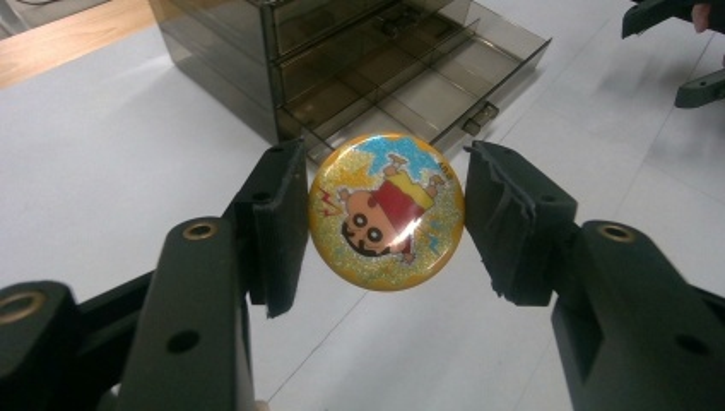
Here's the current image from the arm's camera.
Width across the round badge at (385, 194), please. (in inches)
1.5 inches
